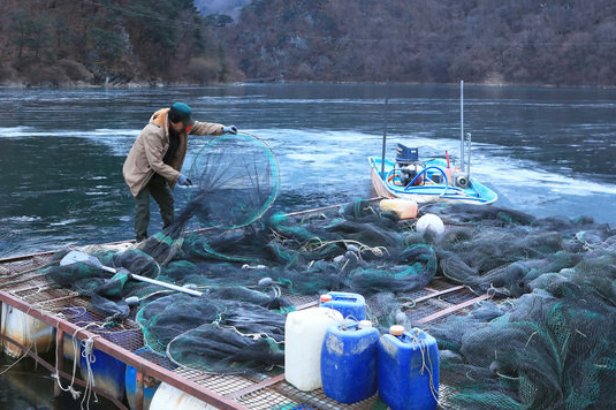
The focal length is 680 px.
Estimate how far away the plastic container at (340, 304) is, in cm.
442.2
